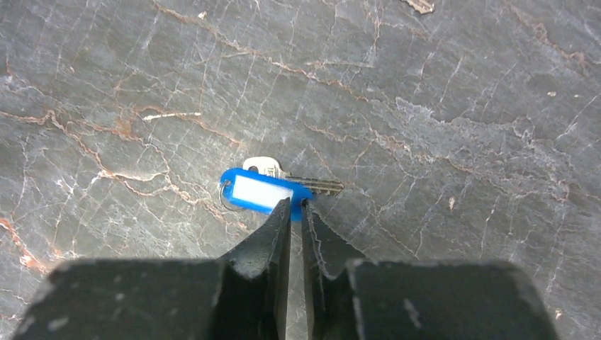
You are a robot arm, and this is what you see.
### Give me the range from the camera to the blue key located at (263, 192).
approx. 0.151 meters

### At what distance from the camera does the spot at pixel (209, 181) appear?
approx. 0.165 meters

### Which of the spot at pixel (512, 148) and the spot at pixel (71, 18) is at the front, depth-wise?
the spot at pixel (512, 148)

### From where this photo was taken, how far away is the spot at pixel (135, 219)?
approx. 0.167 meters

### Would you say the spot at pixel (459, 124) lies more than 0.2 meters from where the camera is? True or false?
false

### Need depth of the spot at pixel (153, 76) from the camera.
approx. 0.171 meters

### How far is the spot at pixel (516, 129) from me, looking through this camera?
approx. 0.154 meters

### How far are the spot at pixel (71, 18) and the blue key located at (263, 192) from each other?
approx. 0.155 meters

